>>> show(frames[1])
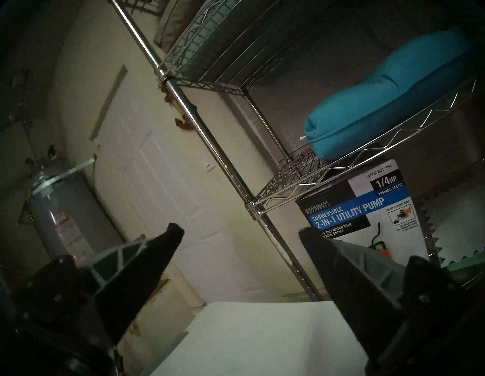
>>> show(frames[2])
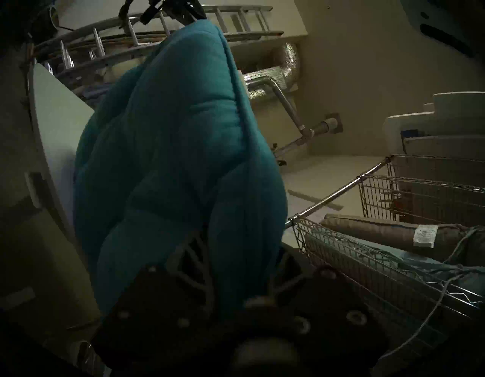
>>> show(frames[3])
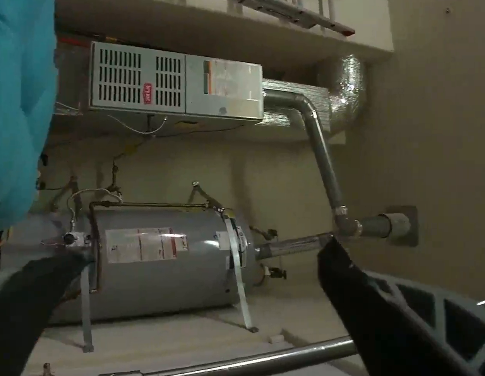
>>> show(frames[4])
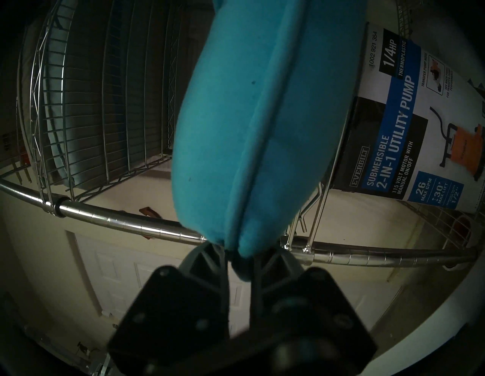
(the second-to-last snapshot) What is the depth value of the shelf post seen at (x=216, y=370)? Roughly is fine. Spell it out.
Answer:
thirty-nine centimetres
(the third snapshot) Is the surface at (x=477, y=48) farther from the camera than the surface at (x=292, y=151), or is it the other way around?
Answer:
the surface at (x=292, y=151)
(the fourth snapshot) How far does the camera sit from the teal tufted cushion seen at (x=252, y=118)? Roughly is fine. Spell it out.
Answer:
seven centimetres
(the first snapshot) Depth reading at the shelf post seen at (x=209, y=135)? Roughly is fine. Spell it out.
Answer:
thirty-eight centimetres
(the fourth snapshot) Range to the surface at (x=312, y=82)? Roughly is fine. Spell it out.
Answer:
seven centimetres
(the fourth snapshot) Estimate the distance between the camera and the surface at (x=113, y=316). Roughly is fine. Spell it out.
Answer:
one hundred twenty-one centimetres
